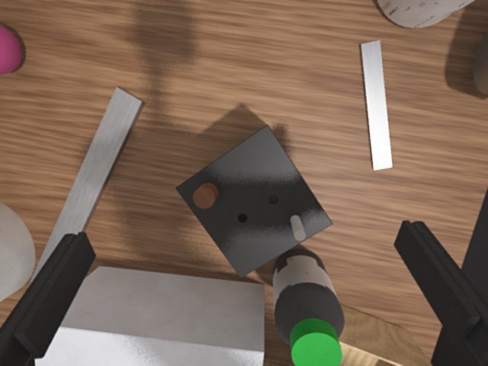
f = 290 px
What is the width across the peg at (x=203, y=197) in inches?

0.5 inches

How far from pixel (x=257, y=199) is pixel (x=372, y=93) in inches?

5.3 inches

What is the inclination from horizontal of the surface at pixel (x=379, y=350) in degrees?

90°

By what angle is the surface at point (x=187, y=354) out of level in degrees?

0°

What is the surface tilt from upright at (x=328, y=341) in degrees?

89°

